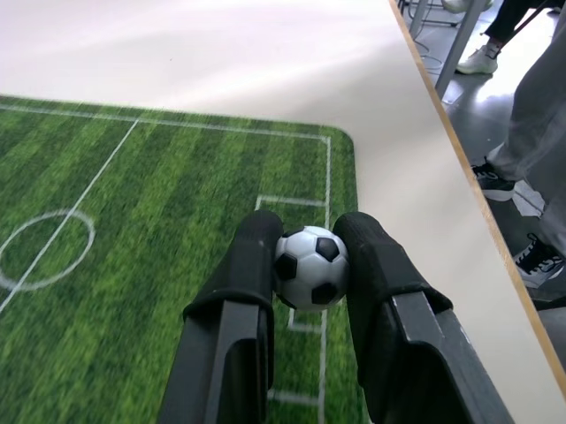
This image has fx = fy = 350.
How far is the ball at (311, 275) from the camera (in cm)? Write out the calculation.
Physical size ≈ 2.1 cm
Endpoints: (311, 226), (311, 311)
Size in the image = 311 - 226 = 85 px
Depth = focal length · physical size / size in the image = 350 · 2.1 / 85 = 8.6 cm
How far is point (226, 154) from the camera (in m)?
0.181
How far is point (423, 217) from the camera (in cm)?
15.1
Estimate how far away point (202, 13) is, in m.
0.345
